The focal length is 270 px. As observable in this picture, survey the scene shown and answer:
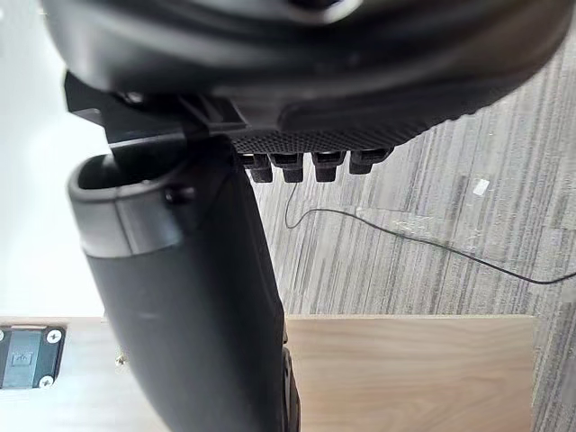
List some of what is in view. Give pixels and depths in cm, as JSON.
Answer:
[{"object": "door", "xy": [405, 368], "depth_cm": 32.4}]

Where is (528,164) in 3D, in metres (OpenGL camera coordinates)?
(0.534, 0.129, -0.611)

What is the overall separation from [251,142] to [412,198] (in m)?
0.898

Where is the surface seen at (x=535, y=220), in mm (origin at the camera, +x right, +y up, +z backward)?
(526, 2, -586)

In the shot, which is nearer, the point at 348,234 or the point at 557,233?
the point at 557,233

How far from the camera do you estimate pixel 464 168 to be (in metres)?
0.742

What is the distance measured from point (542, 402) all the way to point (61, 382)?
2.510 ft

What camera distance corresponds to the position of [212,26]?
0.040 metres

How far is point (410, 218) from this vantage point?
2.847 feet

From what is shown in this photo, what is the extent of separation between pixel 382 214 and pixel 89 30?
3.268ft

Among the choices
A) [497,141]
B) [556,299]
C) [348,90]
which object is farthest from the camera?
[497,141]

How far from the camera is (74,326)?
0.614 ft

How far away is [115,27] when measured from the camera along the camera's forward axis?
0.127 feet

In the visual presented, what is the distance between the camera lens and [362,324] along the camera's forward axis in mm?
310

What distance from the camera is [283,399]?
0.226ft

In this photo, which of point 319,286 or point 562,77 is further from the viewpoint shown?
point 319,286

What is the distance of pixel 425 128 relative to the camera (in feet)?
0.222

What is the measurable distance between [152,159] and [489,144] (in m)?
0.858
